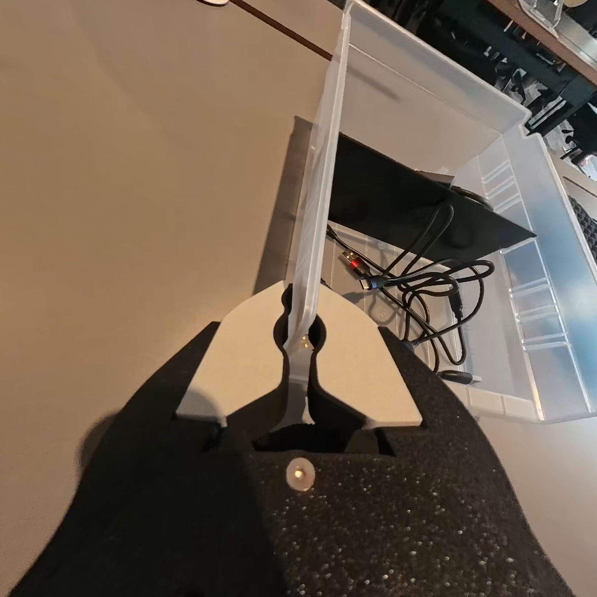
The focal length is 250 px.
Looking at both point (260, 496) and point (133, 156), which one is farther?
point (133, 156)

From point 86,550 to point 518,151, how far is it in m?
0.37

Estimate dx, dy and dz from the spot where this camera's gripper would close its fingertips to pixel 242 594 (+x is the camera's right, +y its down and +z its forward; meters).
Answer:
(-0.009, 0.052, -0.108)

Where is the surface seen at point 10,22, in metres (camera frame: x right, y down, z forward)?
(-0.236, -0.226, 0.205)

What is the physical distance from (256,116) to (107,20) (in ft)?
0.53

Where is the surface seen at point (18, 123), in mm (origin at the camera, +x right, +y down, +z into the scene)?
(-201, -125, 179)

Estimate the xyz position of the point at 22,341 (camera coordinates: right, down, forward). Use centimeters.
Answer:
(-15.2, 2.4, 13.8)

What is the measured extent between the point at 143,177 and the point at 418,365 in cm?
23.1

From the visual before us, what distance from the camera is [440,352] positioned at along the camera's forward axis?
0.751 feet

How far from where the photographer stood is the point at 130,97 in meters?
0.22

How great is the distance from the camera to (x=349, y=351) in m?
0.08

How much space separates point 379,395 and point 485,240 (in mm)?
230

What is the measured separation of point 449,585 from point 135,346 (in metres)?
0.17

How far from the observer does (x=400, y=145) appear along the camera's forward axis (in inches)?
11.46

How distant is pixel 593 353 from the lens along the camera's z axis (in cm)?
16.4

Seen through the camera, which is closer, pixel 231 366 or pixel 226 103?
pixel 231 366

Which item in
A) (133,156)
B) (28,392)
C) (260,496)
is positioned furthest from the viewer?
(133,156)

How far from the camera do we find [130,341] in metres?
0.16

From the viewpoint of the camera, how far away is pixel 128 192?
0.620 ft

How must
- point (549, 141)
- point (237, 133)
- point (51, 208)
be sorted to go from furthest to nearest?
point (549, 141)
point (237, 133)
point (51, 208)

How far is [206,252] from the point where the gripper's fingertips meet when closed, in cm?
9.1

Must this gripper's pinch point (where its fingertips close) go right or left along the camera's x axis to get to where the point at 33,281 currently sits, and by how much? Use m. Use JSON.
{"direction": "left", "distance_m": 0.159}

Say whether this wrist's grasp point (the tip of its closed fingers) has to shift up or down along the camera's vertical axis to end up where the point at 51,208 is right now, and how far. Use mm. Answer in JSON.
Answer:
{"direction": "up", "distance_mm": 52}

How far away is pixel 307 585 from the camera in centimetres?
3.8

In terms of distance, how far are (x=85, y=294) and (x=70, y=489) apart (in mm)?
104

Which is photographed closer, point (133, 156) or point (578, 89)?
point (133, 156)

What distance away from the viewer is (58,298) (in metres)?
0.15
